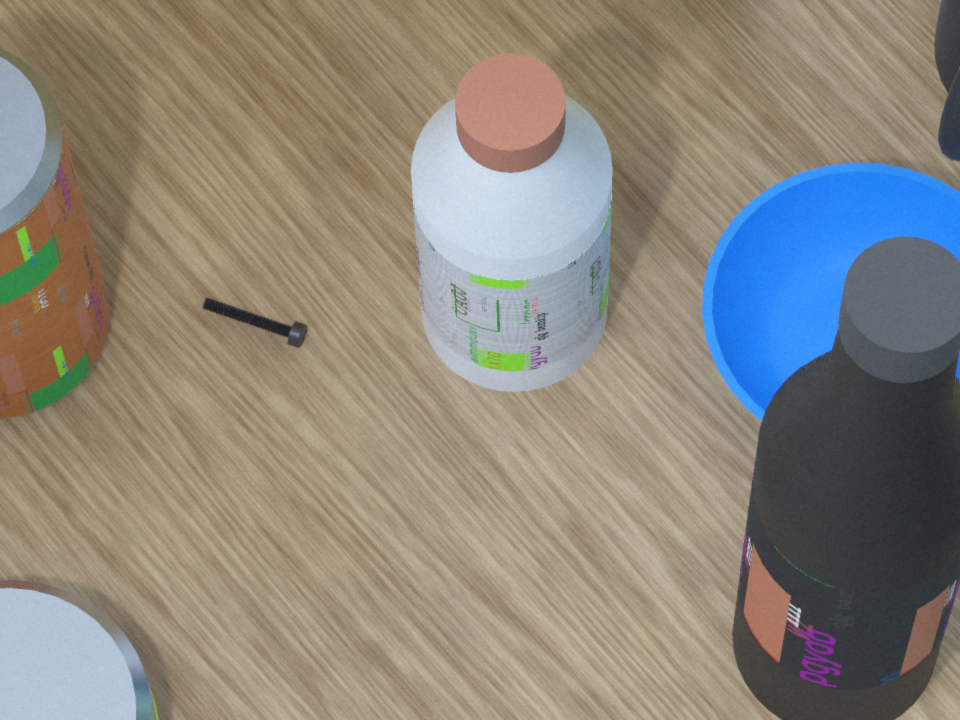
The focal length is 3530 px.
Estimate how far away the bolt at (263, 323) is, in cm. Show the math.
Physical span ≈ 3.4 cm
Edges: (203, 303), (305, 337)
Span in the image = √((305 - 203)² + (337 - 303)²) = 108 px
Depth = focal length × physical span / span in the image = 3530 × 3.4 / 108 = 111.1 cm
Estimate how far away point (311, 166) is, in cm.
109.8
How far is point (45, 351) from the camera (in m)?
1.03
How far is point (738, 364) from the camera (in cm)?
104.9
